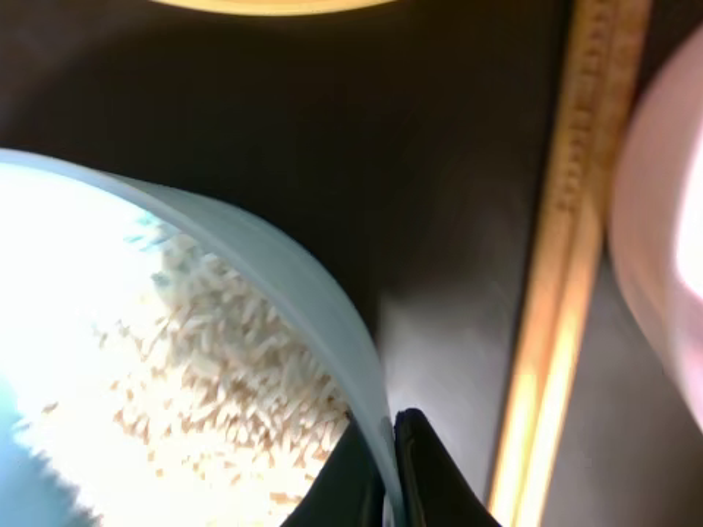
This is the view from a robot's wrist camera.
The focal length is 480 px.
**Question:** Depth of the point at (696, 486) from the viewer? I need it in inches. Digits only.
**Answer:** 5.2

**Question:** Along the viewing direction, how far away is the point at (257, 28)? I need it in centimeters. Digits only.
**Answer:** 10.8

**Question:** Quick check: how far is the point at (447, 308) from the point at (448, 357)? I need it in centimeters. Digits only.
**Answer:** 1.4

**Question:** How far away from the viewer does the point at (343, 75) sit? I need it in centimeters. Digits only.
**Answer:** 10.9

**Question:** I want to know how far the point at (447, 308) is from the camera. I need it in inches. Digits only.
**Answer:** 4.8

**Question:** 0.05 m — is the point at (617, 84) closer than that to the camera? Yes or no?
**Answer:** No.

